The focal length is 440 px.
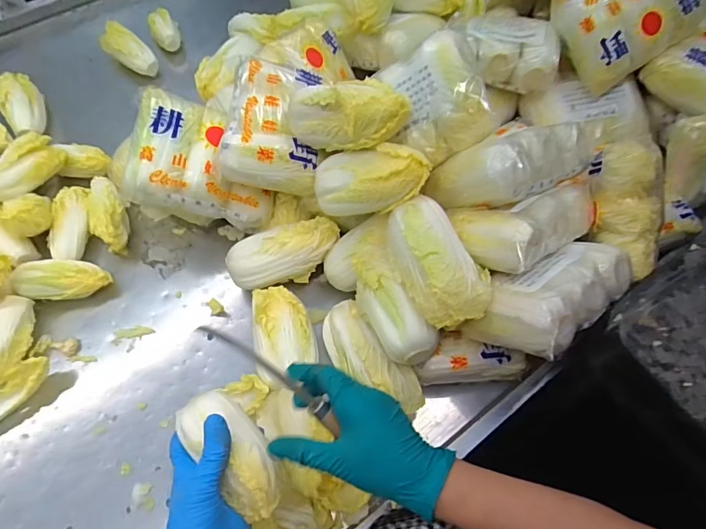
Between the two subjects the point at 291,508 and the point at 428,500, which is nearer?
the point at 428,500

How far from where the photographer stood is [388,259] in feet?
1.64

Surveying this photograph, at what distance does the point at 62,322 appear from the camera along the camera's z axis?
1.913 ft

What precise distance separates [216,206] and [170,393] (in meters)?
0.24

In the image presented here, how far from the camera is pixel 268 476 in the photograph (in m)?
0.36

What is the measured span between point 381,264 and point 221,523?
29.6cm

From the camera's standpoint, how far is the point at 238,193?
583 mm

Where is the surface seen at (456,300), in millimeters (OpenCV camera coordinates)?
(102, 36, 430)

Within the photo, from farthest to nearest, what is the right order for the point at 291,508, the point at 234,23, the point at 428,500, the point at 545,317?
the point at 234,23 → the point at 291,508 → the point at 545,317 → the point at 428,500

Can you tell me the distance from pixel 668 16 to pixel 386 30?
1.324 feet

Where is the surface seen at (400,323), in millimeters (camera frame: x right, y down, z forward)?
(51, 64, 471)

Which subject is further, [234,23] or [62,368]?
[234,23]

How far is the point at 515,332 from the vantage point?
0.43 meters

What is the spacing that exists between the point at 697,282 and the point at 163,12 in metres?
0.93

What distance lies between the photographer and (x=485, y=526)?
325mm

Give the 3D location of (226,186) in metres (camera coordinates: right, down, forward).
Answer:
(-0.165, -0.101, 0.576)

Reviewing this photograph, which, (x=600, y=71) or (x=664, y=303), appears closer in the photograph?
(x=664, y=303)

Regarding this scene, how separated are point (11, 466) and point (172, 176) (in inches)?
15.04

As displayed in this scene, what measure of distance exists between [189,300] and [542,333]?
0.45m

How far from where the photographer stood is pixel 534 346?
0.41m

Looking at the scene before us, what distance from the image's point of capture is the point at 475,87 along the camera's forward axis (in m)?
0.49

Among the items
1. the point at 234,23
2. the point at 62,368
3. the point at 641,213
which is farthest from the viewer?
the point at 234,23

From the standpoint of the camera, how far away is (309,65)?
669 mm
